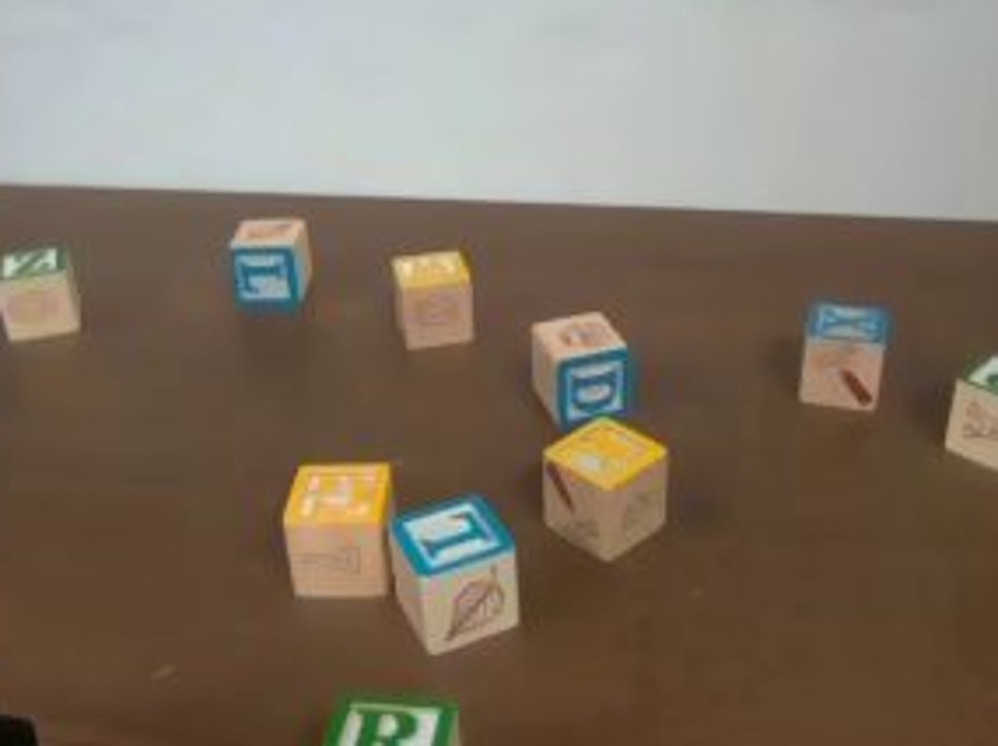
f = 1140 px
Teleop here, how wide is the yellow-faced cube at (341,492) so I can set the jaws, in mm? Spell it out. Thirty-one millimetres.
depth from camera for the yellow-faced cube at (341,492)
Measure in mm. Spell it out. Three hundred fifty-nine millimetres.
